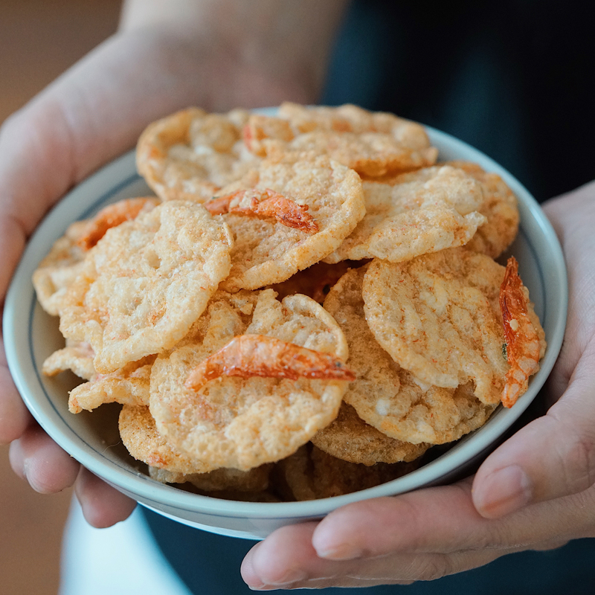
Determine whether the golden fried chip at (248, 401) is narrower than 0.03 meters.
no
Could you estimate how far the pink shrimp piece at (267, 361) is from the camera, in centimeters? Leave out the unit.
23.8
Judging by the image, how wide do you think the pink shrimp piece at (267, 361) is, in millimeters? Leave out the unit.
10
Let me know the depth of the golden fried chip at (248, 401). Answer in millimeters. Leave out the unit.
243
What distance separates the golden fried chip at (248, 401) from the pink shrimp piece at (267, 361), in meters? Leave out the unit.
0.013
